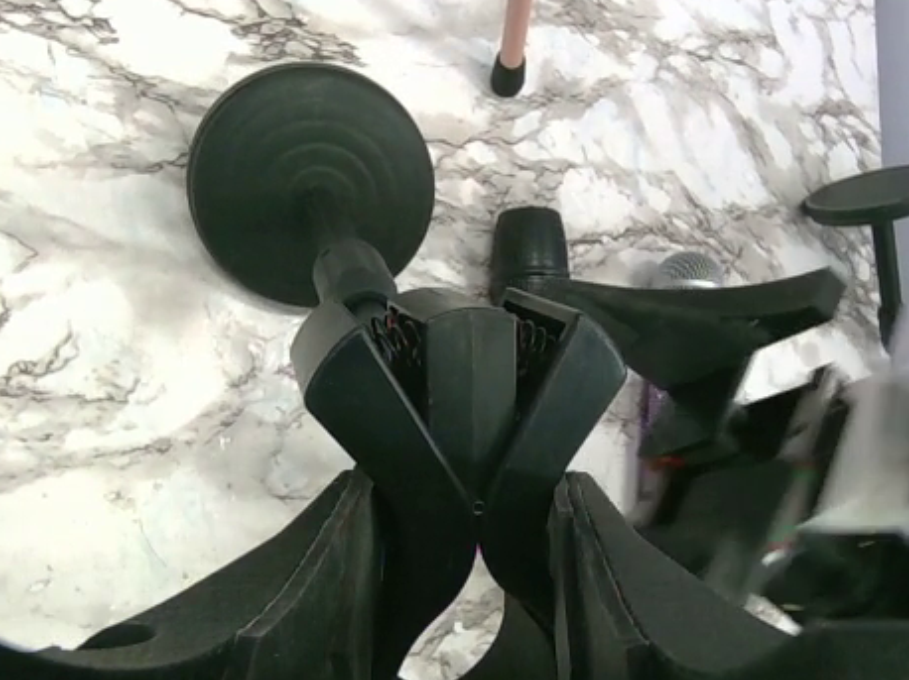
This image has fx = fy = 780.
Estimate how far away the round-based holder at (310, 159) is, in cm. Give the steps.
Actual span ≈ 10.8 cm
Edges: (194, 223), (422, 136)
Span in the image = sqrt((422 - 194)^2 + (223 - 136)^2) = 244 px
Depth = focal length * actual span / span in the image = 780 * 10.8 / 244 = 34.5 cm
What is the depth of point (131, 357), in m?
0.34
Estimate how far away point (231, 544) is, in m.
0.36
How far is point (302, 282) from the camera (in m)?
0.36
